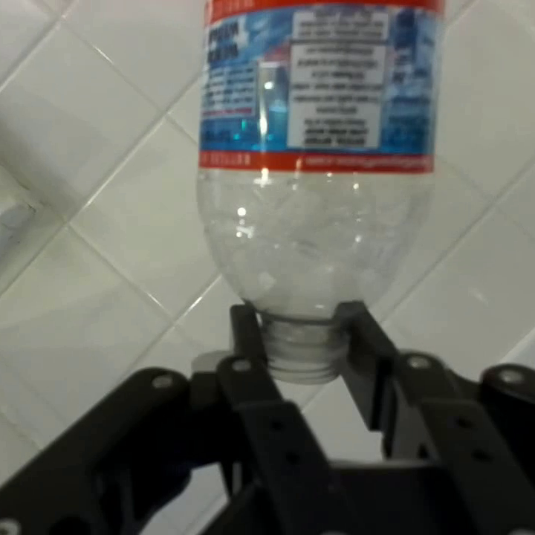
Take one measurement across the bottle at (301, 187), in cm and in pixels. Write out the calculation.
True span ≈ 6.3 cm
Opposite edges: (197, 182), (431, 194)
Apparent span = √((431 − 197)² + (194 − 182)²) = 234 px
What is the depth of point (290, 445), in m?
0.092
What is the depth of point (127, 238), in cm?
40.4
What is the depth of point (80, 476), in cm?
9.1
